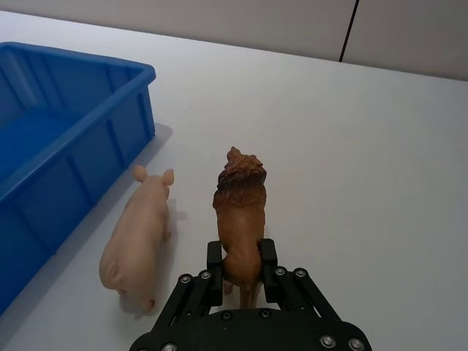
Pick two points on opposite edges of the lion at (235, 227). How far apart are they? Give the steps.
Real size ≈ 2.7 cm
Endpoints: (217, 226), (264, 229)
Apparent size = √((264 − 217)² + (229 − 226)²) = 47 px
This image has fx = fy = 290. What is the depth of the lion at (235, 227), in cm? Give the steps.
Distance = focal length × real size / apparent size = 290 × 2.7 / 47 = 16.7 cm
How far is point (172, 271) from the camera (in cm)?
20.5
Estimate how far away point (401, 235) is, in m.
0.232
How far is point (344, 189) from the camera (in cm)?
26.6
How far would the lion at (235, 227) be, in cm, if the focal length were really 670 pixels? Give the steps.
Distance = focal length × real size / apparent size = 670 × 2.7 / 47 = 38.5 cm
